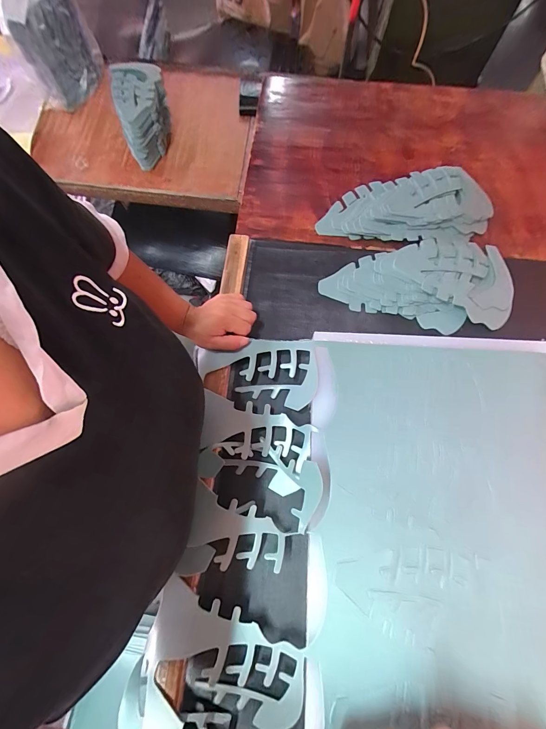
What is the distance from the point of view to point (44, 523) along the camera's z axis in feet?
0.587

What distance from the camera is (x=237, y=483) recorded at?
0.447 metres

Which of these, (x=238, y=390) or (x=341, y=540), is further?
(x=238, y=390)

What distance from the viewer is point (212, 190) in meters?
0.881

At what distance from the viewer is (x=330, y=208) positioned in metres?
0.585

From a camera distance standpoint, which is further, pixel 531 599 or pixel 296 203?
pixel 296 203

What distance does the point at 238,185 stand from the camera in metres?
0.864

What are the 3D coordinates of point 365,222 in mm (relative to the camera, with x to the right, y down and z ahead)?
(159, -244, 555)

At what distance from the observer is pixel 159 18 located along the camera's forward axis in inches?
65.87

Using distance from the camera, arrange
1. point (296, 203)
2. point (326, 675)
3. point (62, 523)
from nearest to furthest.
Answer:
point (62, 523)
point (326, 675)
point (296, 203)

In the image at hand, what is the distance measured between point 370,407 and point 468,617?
0.850ft

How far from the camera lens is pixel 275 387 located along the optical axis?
1.578 ft

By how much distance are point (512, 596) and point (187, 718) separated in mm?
393

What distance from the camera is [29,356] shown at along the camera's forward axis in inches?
6.65

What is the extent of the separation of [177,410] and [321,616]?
308 mm

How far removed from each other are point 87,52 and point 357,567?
4.482ft

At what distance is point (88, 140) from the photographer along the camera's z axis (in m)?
0.910

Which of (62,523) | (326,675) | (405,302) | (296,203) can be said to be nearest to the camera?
(62,523)

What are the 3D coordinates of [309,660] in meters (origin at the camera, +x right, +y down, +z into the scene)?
(0.042, 0.336, 0.365)

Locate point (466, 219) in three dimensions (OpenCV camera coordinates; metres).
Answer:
(0.329, -0.246, 0.545)

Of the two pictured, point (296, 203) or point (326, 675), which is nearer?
point (326, 675)

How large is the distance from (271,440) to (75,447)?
29.6 cm

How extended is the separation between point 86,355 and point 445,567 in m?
0.449
